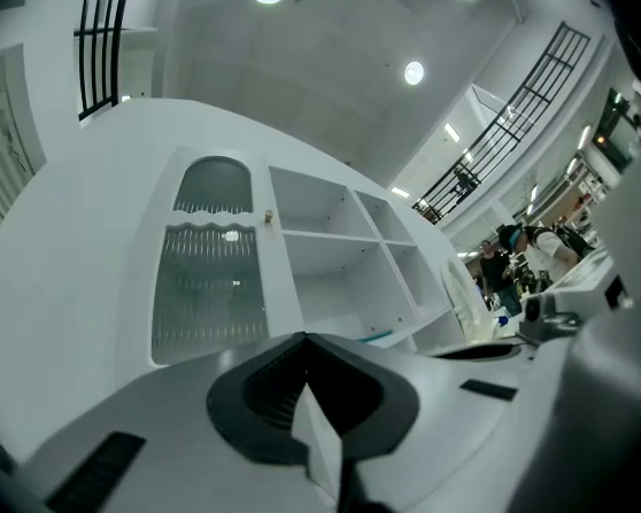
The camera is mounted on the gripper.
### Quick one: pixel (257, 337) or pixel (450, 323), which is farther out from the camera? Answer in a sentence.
Of pixel (450, 323) and pixel (257, 337), the more remote from the camera is pixel (450, 323).

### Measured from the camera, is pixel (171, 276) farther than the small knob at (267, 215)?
Nope.

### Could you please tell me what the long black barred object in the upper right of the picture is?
It is a black railing along an upper level.

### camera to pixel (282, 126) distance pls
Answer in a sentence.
Along the camera's viewing axis, pixel (282, 126) is 3605 millimeters out.

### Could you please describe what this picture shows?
A wide-angle view from a gripper shows a white cabinet with open shelves and a translucent panelled door in a bright indoor space, with people in the background on the right and black railings above.

